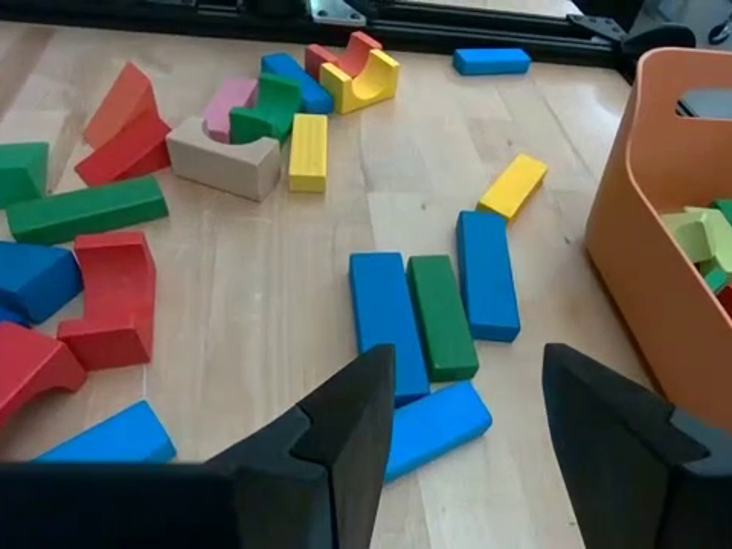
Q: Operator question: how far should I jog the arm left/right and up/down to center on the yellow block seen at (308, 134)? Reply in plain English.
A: Roughly 0.089 m left and 0.028 m up.
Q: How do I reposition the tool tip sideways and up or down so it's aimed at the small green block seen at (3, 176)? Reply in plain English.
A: Move 0.234 m left and 0.014 m up.
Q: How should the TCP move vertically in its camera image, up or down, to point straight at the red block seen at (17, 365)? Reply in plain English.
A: I'd say down.
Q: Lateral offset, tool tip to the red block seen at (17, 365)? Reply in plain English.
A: Should be 0.167 m left.
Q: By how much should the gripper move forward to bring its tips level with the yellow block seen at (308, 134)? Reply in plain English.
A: About 0.252 m.
